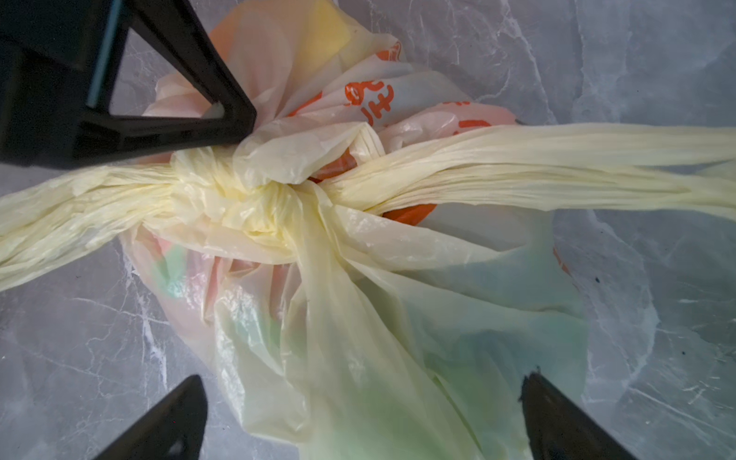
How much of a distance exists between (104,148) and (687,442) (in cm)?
33.0

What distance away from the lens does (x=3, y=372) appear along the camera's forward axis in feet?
0.841

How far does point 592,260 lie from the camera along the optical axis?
21.5cm

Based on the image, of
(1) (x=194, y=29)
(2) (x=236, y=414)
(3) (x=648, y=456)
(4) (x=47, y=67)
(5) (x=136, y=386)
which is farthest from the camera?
(5) (x=136, y=386)

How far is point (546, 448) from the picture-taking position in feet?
0.282

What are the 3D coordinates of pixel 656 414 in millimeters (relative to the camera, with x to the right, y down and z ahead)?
(182, 108, 205)

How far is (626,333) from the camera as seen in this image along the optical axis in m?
0.210

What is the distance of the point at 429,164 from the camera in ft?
0.397

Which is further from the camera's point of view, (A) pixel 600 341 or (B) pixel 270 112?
(A) pixel 600 341

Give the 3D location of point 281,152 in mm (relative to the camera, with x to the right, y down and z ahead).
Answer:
(-33, -28, 118)

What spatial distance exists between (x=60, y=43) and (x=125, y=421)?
274 mm

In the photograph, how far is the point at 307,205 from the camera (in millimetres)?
124

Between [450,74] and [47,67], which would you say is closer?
[47,67]

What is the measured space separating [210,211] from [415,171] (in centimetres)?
8.2

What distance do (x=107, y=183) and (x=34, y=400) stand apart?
0.816 ft

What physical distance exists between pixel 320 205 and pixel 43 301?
0.284 meters

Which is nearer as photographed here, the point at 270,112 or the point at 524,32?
the point at 270,112

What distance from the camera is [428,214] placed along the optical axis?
0.127 m

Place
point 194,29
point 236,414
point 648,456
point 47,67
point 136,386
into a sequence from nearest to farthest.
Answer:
point 47,67, point 194,29, point 236,414, point 648,456, point 136,386

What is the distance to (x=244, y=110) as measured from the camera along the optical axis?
133 millimetres

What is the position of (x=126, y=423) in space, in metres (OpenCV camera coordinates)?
(-0.180, 0.134, 0.242)

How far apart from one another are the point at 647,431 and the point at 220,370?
10.03 inches

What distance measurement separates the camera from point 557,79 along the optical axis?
0.225 metres
